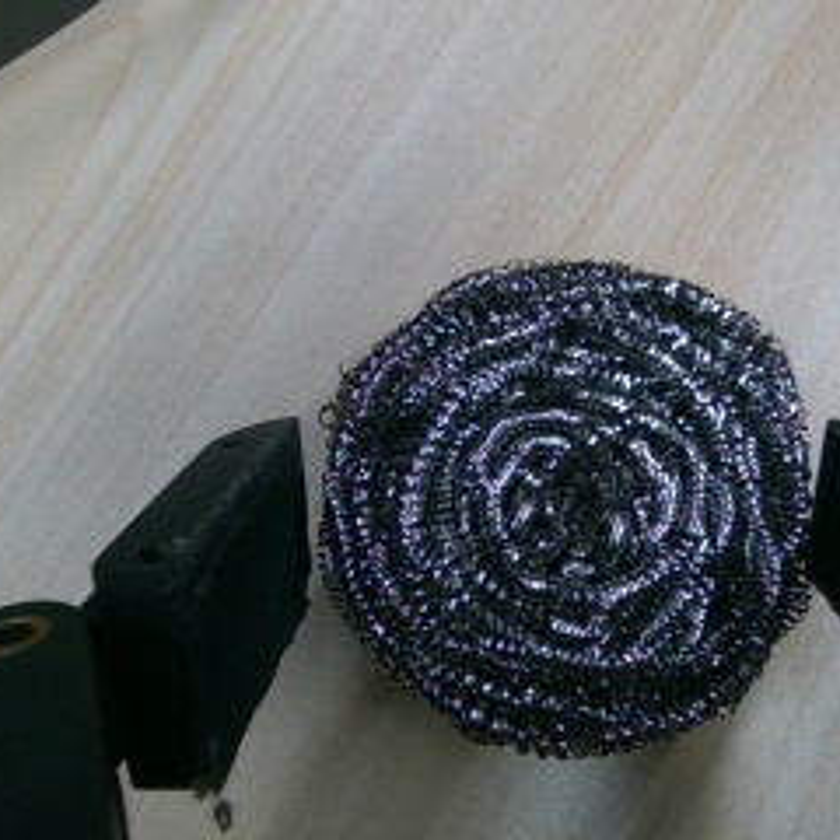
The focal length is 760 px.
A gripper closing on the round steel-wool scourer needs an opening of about 2.1 inches.
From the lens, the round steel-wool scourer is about 3.1 inches away.
